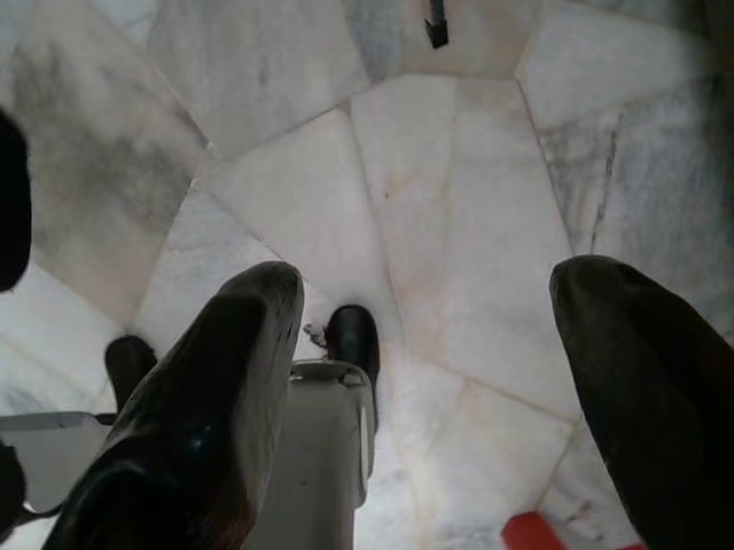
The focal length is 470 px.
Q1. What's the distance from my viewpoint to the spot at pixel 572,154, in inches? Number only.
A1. 25.2

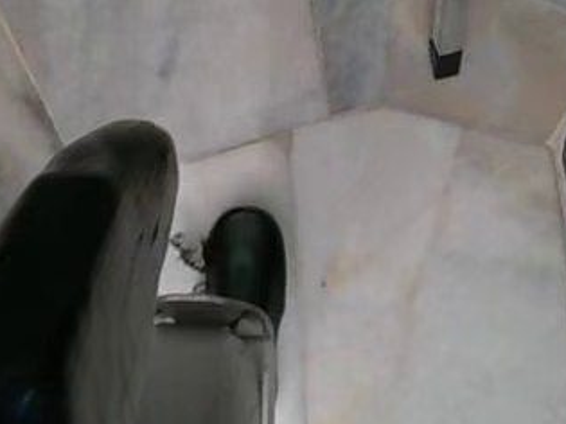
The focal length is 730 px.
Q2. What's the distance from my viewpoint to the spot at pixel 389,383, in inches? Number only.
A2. 27.4

